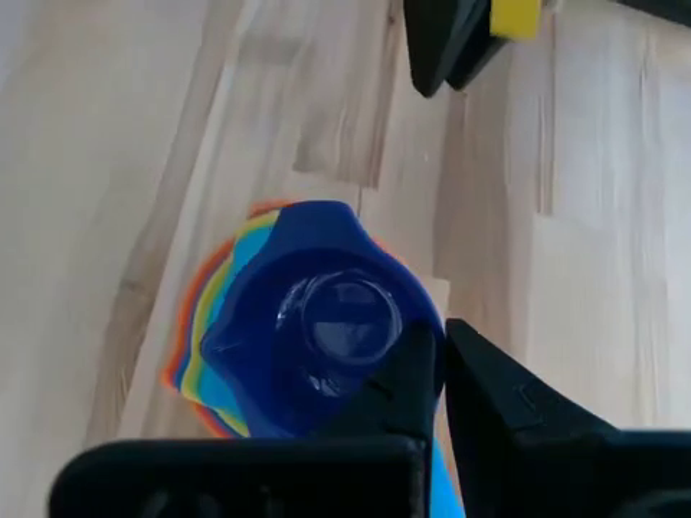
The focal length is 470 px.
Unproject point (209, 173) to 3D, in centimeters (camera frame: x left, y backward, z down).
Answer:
(6.3, -22.8, -4.1)

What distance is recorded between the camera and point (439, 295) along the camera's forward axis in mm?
229

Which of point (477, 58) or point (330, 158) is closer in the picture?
point (477, 58)

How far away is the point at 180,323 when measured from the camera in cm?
20.4

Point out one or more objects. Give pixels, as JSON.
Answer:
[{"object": "blue cup", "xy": [321, 324]}]

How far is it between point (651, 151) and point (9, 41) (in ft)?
1.150

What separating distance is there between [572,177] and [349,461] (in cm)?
26.8

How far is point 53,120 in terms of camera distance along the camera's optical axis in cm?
22.4

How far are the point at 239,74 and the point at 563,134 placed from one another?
0.610 feet

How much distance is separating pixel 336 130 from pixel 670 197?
0.207 meters

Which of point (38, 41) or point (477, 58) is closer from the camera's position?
point (477, 58)

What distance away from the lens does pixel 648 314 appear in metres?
0.244

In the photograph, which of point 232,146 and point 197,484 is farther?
point 232,146

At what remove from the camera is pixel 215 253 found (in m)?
0.217

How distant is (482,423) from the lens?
68 millimetres

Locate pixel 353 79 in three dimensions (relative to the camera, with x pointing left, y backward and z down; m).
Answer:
(-0.005, -0.254, -0.097)

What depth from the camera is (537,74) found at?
0.901 feet

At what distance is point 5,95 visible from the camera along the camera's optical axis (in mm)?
224
